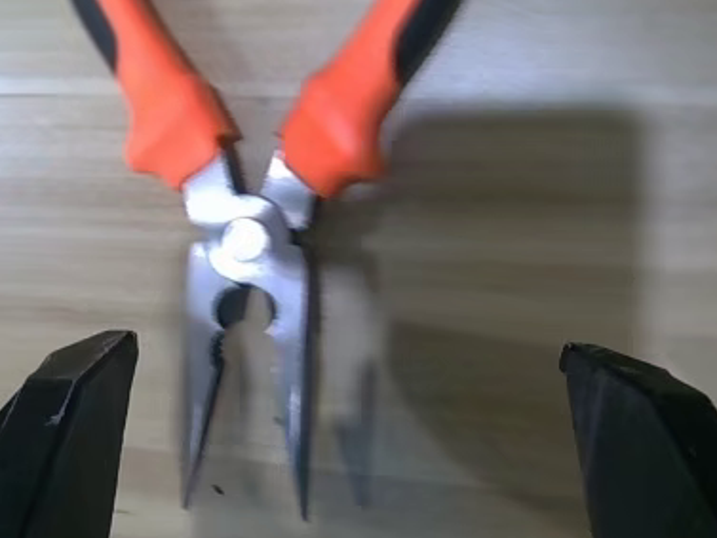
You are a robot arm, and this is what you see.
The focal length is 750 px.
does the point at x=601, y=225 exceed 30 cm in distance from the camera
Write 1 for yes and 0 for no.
0
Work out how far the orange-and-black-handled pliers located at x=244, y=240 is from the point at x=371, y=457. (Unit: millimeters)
approx 58 mm
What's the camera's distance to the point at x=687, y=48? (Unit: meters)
Maybe 0.152 m.
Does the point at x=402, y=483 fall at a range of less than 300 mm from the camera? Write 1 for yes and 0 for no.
1
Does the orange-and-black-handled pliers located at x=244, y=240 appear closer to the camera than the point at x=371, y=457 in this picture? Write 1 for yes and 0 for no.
1
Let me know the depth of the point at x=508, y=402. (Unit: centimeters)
The camera is 16.0 cm from the point at x=508, y=402.
